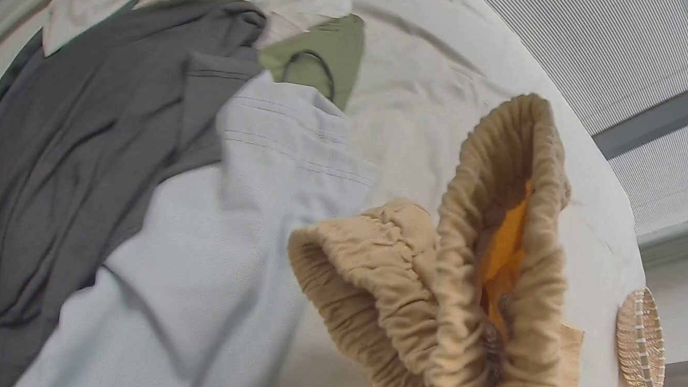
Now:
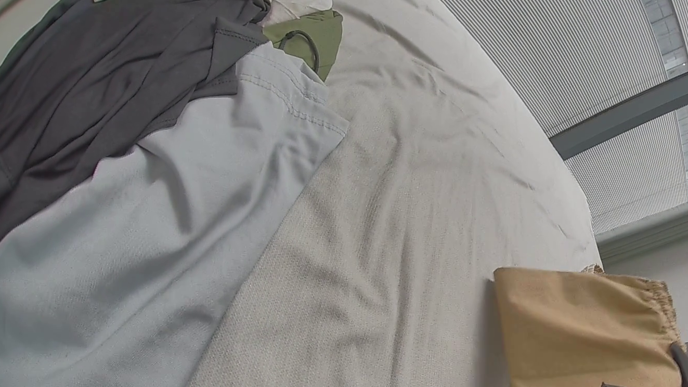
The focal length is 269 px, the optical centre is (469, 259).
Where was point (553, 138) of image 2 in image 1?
[596, 136]
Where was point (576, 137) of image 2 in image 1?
[620, 136]
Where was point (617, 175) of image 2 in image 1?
[661, 176]
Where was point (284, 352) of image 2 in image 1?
out of view
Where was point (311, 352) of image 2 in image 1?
out of view
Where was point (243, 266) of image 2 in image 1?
out of view
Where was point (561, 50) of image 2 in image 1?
[604, 43]
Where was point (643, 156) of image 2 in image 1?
out of view
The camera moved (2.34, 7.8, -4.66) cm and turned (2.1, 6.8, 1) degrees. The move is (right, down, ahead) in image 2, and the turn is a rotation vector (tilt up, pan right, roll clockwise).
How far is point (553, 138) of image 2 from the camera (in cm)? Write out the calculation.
In image 1: (596, 136)
Lens distortion: too large to triangulate
Estimated depth ≈ 145.4 cm
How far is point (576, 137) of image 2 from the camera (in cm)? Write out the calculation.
In image 1: (620, 136)
Lens distortion: too large to triangulate
Estimated depth ≈ 135.4 cm
